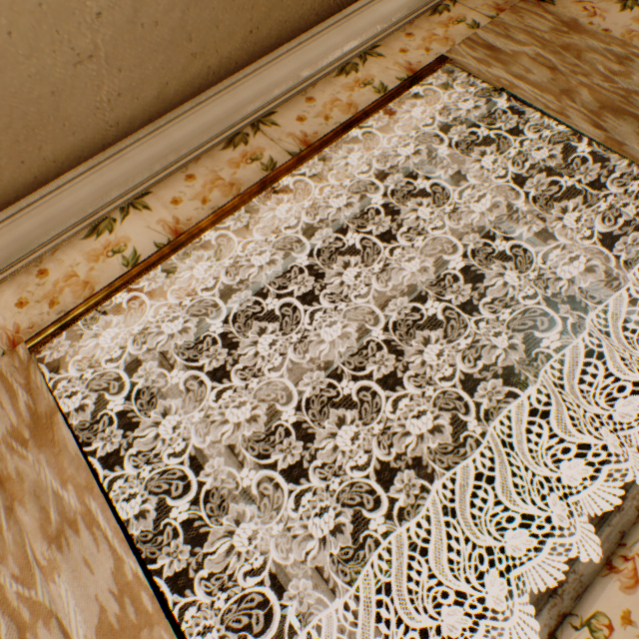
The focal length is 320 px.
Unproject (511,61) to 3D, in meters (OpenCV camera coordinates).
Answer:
(1.00, -1.35, 1.67)

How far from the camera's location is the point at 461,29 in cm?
196

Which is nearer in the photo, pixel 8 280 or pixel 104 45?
pixel 104 45

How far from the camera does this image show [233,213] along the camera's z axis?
56.4 inches

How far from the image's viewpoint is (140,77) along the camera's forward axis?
1456mm

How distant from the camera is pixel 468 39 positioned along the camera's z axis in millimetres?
1741

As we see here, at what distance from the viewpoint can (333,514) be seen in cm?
3734

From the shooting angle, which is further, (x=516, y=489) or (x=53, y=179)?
(x=516, y=489)

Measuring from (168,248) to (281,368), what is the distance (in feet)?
2.28

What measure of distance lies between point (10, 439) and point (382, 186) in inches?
73.9

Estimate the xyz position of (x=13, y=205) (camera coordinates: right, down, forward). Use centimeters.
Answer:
(-141, -53, 147)

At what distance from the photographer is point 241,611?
33781mm

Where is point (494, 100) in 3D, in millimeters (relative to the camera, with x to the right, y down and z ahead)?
(1031, -1289, 1880)

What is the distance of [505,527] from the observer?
1030 cm

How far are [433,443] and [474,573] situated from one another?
61.6 ft

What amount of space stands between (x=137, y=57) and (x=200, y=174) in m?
0.50

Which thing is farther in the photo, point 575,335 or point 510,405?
point 575,335

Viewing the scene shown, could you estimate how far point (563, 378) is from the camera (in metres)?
14.9

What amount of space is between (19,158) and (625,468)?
269 cm

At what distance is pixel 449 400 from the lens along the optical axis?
127 ft

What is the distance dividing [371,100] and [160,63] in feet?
3.50

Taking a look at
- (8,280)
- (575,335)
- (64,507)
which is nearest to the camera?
(64,507)

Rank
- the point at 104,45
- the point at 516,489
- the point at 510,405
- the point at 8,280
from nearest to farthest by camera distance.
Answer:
the point at 104,45 → the point at 8,280 → the point at 516,489 → the point at 510,405
